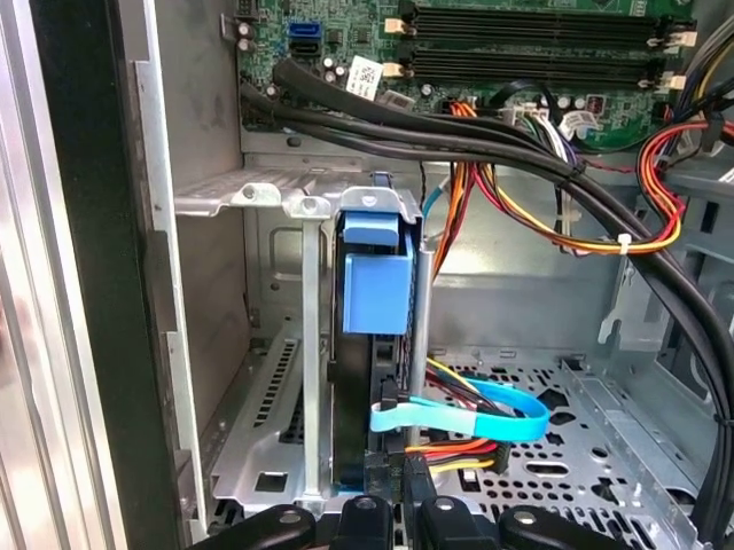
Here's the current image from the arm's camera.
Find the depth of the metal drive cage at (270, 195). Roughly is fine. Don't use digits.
thirteen centimetres
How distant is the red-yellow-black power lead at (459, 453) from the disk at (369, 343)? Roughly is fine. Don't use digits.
five centimetres
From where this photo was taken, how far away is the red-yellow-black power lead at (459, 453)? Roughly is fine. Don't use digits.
seventeen centimetres
